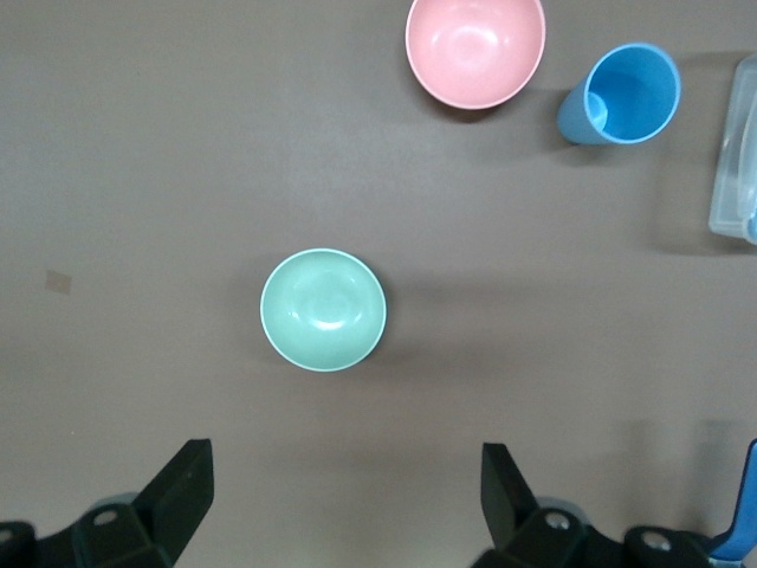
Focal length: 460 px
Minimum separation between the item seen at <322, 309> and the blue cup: 25 cm
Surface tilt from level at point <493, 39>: 20°
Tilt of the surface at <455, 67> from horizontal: 5°
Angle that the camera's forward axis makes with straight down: 9°
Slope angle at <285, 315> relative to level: 41°
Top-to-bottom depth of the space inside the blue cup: 10 cm
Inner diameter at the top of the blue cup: 7 cm
